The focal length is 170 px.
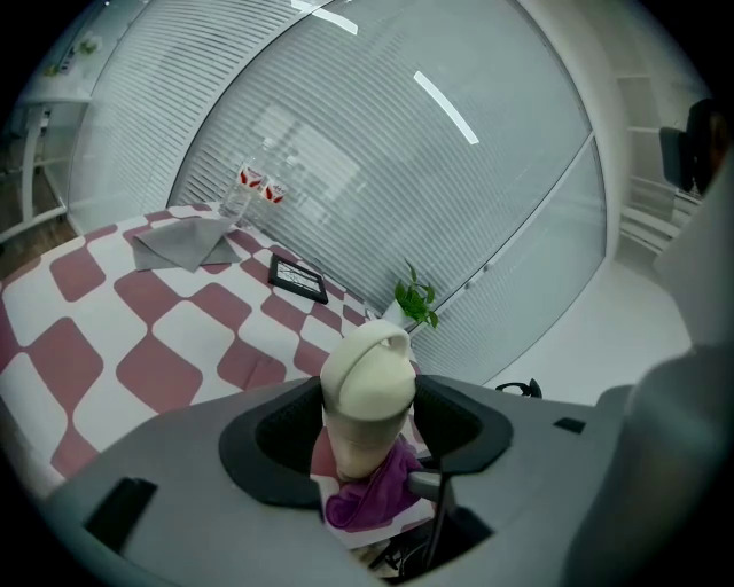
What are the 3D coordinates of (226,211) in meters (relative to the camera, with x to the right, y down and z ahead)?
(-0.362, -0.206, 0.343)

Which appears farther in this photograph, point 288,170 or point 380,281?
point 380,281

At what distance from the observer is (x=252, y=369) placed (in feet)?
0.615

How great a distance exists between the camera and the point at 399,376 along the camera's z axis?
0.088 metres

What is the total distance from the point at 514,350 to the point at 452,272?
99.7cm

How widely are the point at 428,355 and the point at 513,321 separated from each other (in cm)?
58.6

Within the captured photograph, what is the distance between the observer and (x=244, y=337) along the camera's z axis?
211 mm

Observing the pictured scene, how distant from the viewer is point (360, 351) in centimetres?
7.6

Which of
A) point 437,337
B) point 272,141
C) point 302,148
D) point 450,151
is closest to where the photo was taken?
point 272,141

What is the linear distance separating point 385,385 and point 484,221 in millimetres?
731

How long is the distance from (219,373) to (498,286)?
98.5 centimetres

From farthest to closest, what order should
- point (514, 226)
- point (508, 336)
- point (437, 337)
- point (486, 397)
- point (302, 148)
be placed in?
point (508, 336), point (437, 337), point (514, 226), point (302, 148), point (486, 397)

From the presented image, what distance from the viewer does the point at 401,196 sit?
50.7 cm

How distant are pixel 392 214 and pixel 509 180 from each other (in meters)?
0.508

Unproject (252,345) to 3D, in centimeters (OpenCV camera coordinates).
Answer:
(-16.4, 7.6, 21.2)

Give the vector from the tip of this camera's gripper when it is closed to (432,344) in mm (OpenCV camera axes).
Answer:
(322, 217, 733)

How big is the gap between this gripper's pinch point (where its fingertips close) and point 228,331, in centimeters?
21.8

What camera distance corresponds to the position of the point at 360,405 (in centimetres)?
7.8

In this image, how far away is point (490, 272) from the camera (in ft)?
2.218

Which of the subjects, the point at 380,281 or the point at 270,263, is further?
the point at 380,281

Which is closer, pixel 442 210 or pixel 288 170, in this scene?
pixel 288 170

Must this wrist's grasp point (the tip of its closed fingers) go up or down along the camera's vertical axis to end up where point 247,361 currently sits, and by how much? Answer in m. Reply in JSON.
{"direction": "down", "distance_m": 0.037}

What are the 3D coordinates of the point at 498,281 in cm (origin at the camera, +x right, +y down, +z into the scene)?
(61.1, -5.1, 70.8)

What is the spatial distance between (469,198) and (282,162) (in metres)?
0.604

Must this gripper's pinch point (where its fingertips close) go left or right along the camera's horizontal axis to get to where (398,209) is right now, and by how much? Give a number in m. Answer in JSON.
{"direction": "right", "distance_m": 0.088}

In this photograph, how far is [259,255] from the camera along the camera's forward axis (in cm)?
37.7

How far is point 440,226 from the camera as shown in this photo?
569mm
